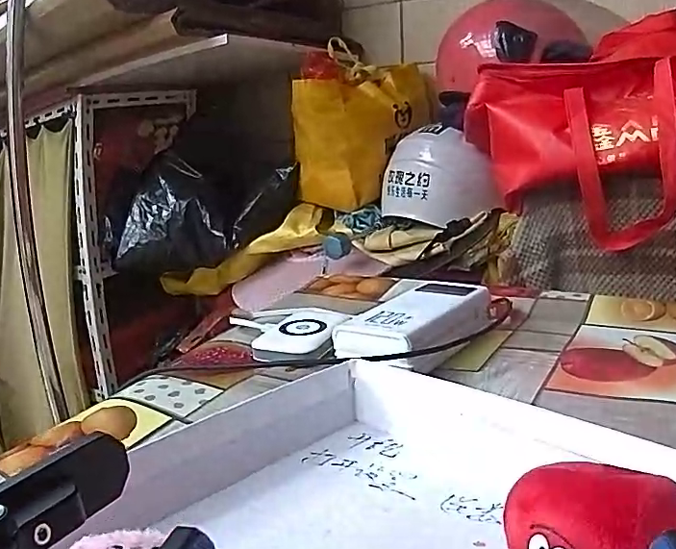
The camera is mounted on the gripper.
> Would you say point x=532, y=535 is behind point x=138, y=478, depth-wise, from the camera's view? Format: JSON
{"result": false}
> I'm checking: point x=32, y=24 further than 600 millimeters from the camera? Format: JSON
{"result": true}
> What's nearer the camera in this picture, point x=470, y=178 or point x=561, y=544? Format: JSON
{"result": "point x=561, y=544"}
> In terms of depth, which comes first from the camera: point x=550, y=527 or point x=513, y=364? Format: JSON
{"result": "point x=550, y=527"}
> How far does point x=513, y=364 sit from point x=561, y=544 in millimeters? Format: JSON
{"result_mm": 272}
